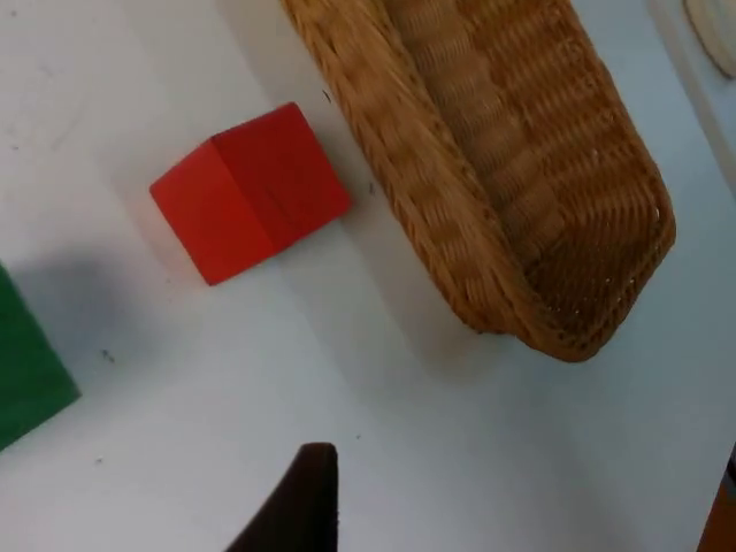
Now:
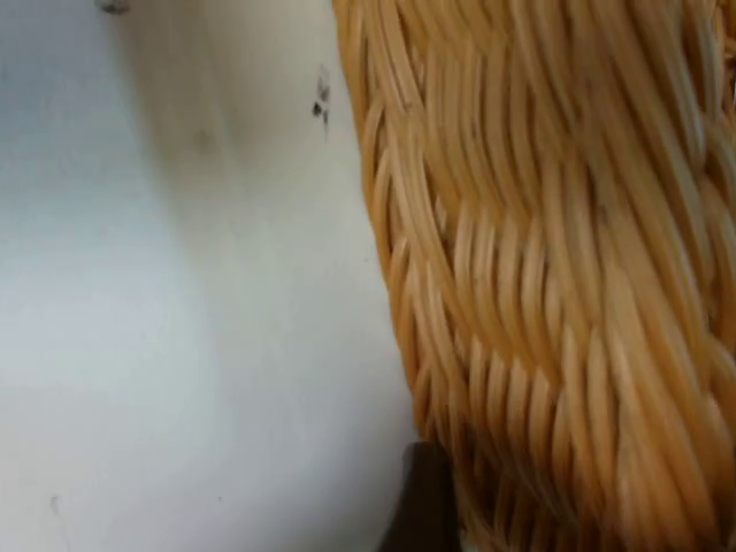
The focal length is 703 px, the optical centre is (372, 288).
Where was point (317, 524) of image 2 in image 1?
[425, 319]
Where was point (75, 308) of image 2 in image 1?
[341, 254]
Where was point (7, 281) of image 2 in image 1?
[326, 249]
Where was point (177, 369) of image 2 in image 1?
[370, 270]
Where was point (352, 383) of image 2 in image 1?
[421, 272]
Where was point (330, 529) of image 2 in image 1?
[430, 321]
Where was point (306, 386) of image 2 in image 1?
[407, 274]
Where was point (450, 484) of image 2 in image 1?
on the gripper
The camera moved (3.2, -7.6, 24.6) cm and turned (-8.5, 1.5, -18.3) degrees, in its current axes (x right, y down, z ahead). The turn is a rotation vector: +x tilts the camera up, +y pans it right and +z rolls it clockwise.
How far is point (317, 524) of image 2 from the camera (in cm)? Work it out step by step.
Same point in image 1: (425, 319)
Lens distortion: small
With the camera's turn undone = (425, 319) rotated by (8.5, -1.5, 18.3) degrees = (411, 228)
Shift in y = 228 - 524 = -296 px
Pixels from centre = 228 - 288 = -60 px
Depth = (focal length * move down - pixels from centre * move ahead) / shift = (703 * (-7.6) - (-60) * 24.6) / (-296) = (-5342.8 - (-1476)) / (-296) = -3866.8 / (-296) = 13.1 cm
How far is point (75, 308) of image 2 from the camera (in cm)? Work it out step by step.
Same point in image 1: (341, 254)
Lens distortion: small
With the camera's turn undone = (341, 254) rotated by (8.5, -1.5, 18.3) degrees = (351, 138)
Shift in x = 351 - 75 = 276 px
Pixels from centre = 351 - 372 = -21 px
Depth = (focal length * move right - pixels from centre * move ahead) / shift = (703 * 3.2 - (-21) * 24.6) / 276 = (2249.6 - (-516.6)) / 276 = 2766.2 / 276 = 10.0 cm
